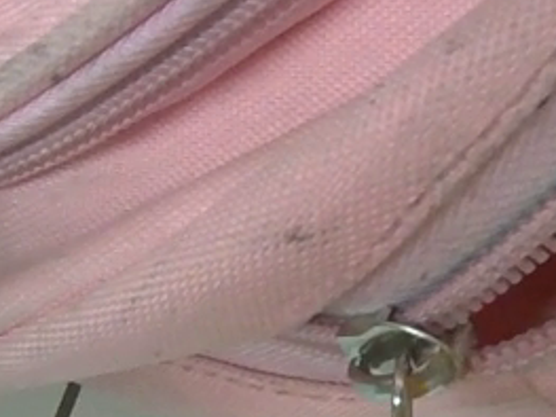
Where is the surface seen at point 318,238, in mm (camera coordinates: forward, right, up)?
(83, 4, -3)

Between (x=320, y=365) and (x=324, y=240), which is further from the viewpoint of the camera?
(x=320, y=365)

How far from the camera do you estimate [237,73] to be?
90 mm

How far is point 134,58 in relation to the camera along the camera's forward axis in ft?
0.290

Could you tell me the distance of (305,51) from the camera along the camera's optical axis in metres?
0.087

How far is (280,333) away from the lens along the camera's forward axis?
0.304 ft

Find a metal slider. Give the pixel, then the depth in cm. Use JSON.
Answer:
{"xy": [400, 360], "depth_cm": 9.3}

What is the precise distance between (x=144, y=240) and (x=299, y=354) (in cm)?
2.5

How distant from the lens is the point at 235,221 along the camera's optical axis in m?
0.086

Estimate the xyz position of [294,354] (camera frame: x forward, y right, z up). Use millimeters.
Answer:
(104, 2, -18)

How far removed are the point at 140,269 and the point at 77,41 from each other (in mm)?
24

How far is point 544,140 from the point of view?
0.260 feet

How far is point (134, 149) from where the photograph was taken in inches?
3.75

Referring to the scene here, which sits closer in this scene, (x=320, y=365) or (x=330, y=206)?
(x=330, y=206)

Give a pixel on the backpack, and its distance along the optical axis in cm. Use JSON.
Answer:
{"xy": [239, 115], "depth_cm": 9.0}

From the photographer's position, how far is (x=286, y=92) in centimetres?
8.8

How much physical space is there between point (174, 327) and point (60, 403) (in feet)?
0.337
